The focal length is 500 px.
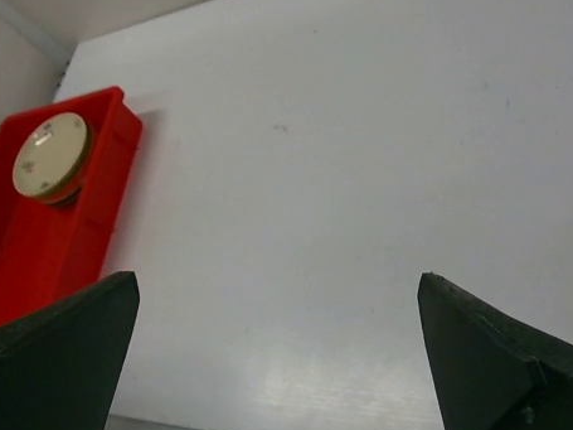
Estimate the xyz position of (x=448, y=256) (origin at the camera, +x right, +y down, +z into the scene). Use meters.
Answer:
(0.161, 0.041, 0.485)

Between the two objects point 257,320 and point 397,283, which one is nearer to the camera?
point 397,283

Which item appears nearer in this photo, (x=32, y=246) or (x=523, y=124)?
(x=523, y=124)

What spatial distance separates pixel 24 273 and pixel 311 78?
53.2cm

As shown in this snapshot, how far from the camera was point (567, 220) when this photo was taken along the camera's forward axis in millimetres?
450

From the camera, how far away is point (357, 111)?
2.033 feet

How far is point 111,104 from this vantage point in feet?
2.419

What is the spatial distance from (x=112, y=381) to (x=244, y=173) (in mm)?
538

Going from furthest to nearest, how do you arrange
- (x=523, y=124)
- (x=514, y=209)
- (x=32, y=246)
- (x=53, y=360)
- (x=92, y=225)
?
(x=32, y=246)
(x=92, y=225)
(x=523, y=124)
(x=514, y=209)
(x=53, y=360)

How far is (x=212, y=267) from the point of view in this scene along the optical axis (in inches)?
24.19

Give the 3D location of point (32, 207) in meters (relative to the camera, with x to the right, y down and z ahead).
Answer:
(-0.434, -0.013, 0.845)

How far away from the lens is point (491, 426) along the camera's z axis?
3.69 inches

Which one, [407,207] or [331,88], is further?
[331,88]

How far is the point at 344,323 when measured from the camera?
505 mm

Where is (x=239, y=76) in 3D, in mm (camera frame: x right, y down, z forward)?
(-70, -210, 753)

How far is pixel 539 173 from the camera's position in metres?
0.481

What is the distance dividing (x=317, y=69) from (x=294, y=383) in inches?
16.36

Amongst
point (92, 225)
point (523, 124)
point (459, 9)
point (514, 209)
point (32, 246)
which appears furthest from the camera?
point (32, 246)

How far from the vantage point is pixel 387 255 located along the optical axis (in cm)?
51.6

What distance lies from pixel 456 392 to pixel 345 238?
433 millimetres

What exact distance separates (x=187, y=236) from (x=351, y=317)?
0.262m

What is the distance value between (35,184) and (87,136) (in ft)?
0.367

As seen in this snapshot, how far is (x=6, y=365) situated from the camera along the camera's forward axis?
0.084m
